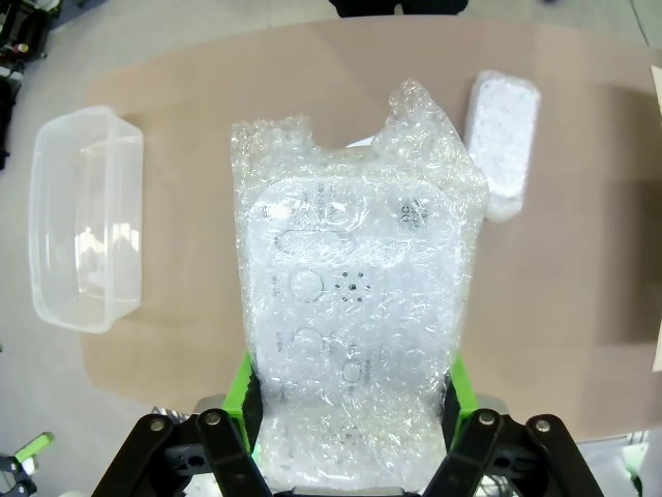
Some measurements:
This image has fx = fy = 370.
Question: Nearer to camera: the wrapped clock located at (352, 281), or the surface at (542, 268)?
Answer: The wrapped clock located at (352, 281), by the look of it.

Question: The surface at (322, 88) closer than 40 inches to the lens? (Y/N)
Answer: Y.

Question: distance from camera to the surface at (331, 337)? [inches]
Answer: Around 4.7 inches.

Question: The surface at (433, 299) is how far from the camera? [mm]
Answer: 113 millimetres from the camera.

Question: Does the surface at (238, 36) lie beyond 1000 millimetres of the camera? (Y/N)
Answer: N.

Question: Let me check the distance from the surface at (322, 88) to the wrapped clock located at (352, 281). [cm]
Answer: They're about 42.6 centimetres apart.

